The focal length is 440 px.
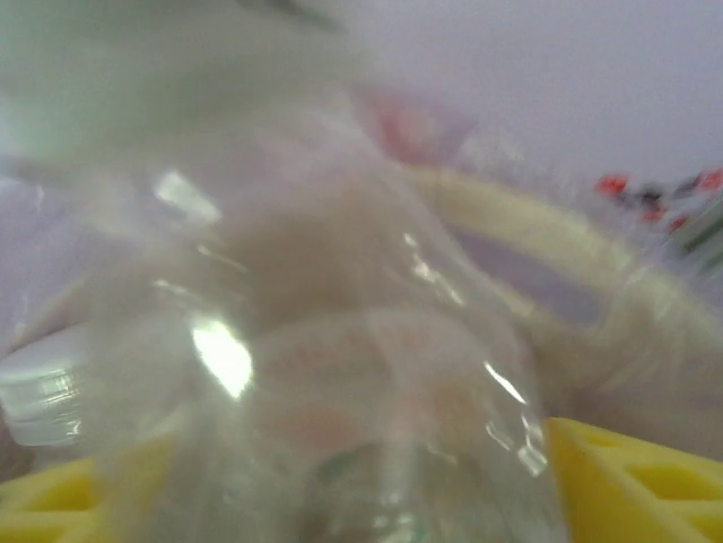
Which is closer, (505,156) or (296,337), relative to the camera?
(296,337)

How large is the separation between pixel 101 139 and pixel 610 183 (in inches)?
11.98

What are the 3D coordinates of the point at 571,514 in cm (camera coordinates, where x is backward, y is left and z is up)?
(-7.9, -3.8, -4.4)

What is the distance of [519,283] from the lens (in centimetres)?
21.2

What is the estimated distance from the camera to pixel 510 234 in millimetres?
192

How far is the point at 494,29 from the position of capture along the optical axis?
8.14 inches

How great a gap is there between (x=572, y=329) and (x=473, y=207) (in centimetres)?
8.0

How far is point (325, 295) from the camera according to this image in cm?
12.4

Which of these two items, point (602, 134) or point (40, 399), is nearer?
point (40, 399)

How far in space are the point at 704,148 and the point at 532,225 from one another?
0.620 ft

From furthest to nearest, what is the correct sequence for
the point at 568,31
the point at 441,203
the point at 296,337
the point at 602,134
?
the point at 602,134 > the point at 568,31 > the point at 441,203 > the point at 296,337

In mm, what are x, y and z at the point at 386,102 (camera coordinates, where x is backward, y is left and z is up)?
(-234, -12, 91)

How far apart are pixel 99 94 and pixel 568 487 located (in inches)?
7.26

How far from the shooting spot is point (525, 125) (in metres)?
0.255

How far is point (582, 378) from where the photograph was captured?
213 mm

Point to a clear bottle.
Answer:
(329, 372)

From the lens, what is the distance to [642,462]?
70 millimetres

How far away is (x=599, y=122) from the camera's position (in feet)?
0.846
